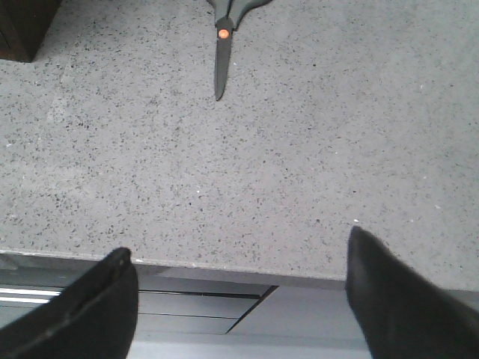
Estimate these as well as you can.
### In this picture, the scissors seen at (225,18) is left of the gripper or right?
Left, as far as I can tell.

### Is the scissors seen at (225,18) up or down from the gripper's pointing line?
Go up.

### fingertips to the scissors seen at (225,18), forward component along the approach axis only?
I'd say 0.320 m.

